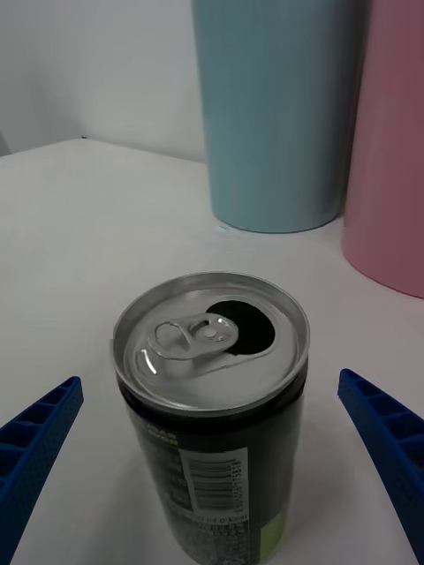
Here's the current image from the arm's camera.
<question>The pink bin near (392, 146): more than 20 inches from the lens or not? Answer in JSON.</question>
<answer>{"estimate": false}</answer>
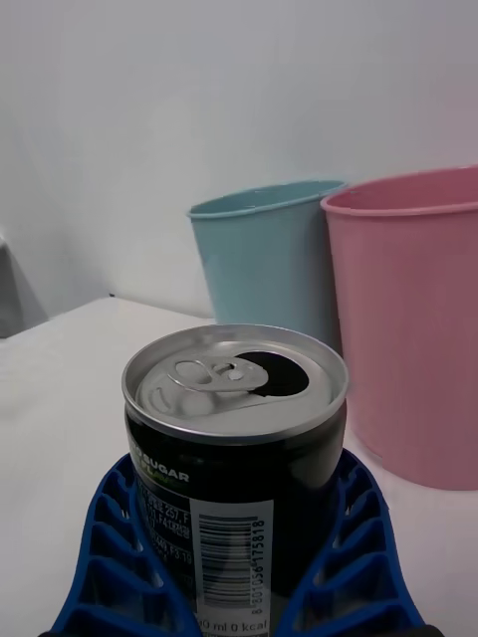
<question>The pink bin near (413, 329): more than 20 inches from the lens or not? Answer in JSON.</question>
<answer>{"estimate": false}</answer>
